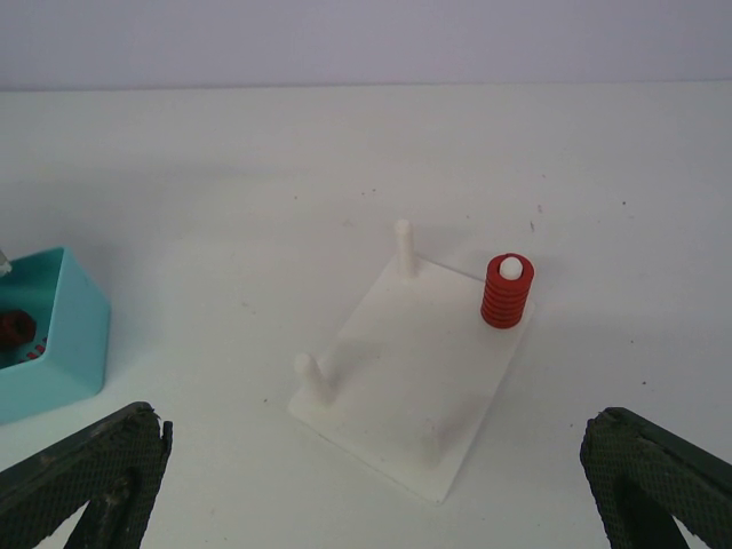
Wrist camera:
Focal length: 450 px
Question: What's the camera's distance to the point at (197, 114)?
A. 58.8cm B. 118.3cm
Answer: A

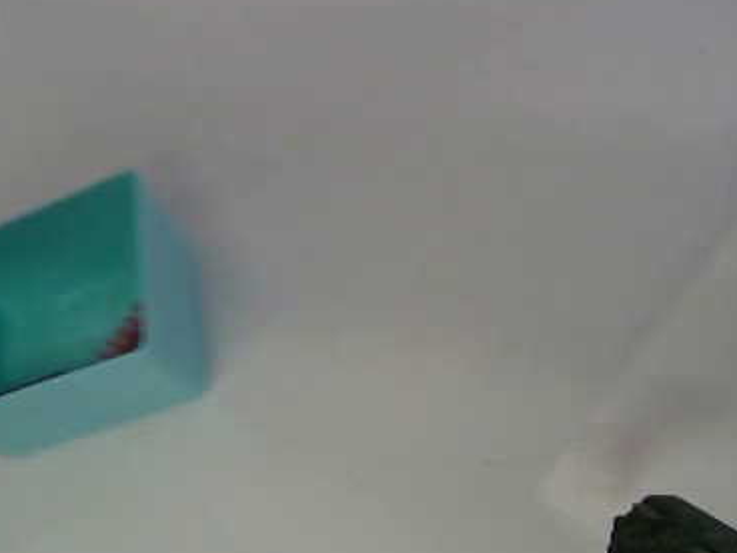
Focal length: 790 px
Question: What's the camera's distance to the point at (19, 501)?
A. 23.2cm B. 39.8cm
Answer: B

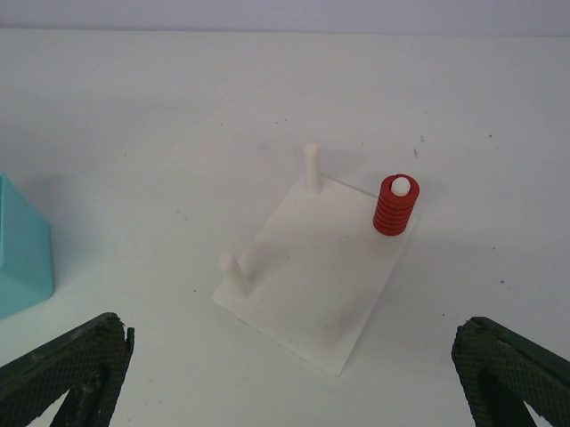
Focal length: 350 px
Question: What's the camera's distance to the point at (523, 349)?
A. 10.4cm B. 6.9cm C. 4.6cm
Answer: B

